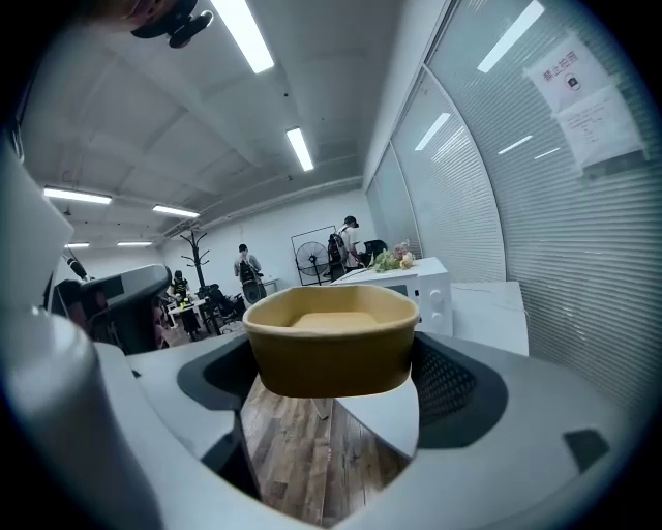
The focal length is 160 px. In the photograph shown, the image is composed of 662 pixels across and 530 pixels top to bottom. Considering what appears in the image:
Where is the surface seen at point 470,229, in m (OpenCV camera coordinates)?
(1.122, -0.269, 1.016)

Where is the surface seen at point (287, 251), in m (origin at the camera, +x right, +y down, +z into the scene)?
(-1.307, -0.329, 4.429)

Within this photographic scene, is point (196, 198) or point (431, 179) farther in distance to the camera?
point (196, 198)

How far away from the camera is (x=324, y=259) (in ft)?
13.79

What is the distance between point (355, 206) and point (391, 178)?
2071mm

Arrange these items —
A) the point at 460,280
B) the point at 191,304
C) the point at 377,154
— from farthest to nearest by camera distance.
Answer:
the point at 191,304
the point at 377,154
the point at 460,280

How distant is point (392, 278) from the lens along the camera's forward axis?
1.833 feet

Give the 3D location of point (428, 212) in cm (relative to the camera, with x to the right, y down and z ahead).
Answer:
(108.5, -55.8, 155.3)

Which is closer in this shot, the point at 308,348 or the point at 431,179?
the point at 308,348

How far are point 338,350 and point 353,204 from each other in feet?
14.81

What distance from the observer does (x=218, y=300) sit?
3.44 meters

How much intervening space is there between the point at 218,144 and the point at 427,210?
397.5cm

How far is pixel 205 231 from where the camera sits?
4512mm

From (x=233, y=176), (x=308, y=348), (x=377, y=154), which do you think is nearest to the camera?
(x=308, y=348)

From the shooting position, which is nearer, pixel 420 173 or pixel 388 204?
pixel 420 173

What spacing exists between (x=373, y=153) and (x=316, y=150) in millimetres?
1793

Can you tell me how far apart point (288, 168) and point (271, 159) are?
0.60 meters

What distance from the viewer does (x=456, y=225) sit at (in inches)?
46.04

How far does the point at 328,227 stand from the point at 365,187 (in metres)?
1.46

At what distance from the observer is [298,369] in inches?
3.07

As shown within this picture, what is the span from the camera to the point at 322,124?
8.670ft

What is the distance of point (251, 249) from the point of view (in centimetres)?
448.2

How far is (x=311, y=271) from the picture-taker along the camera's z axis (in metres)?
4.30
